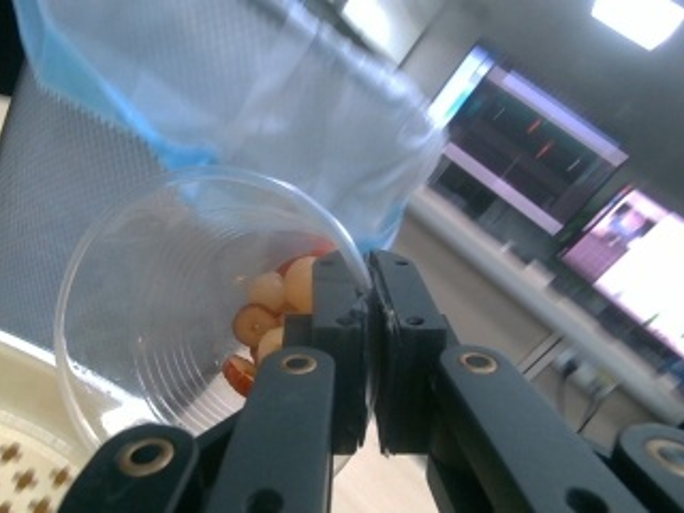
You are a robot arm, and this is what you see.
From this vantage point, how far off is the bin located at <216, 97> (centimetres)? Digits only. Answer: 17.5
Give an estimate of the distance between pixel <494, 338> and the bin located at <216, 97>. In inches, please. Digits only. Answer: 60.5
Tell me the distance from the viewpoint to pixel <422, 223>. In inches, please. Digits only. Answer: 63.1
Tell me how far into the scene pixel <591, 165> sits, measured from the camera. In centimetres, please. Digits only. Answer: 178.1
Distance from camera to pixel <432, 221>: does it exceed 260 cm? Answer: no
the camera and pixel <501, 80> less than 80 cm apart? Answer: no
